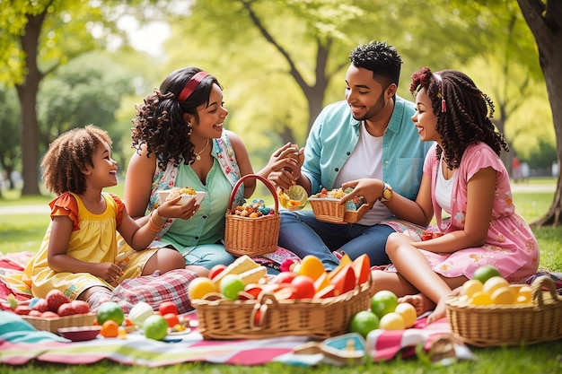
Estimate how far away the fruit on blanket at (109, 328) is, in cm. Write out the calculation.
Opposite edges: (100, 331), (119, 331)
Actual size: about 10.4 cm
Size in pixels = 119 - 100 = 19 px
Focal length: about 690 px
Depth = focal length * actual size / size in pixels = 690 * 10.4 / 19 = 377.7 cm
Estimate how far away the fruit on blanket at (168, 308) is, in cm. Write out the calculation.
Opposite edges: (158, 310), (178, 310)
Actual size: about 11.9 cm
Size in pixels = 178 - 158 = 20 px
Depth = focal length * actual size / size in pixels = 690 * 11.9 / 20 = 410.6 cm
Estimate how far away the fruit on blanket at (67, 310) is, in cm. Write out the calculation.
Opposite edges: (57, 313), (76, 313)
Actual size: about 11.2 cm
Size in pixels = 76 - 57 = 19 px
Depth = focal length * actual size / size in pixels = 690 * 11.2 / 19 = 406.7 cm
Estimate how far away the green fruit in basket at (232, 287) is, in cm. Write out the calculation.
Opposite edges: (219, 286), (245, 286)
Actual size: about 13.4 cm
Size in pixels = 245 - 219 = 26 px
Depth = focal length * actual size / size in pixels = 690 * 13.4 / 26 = 355.6 cm
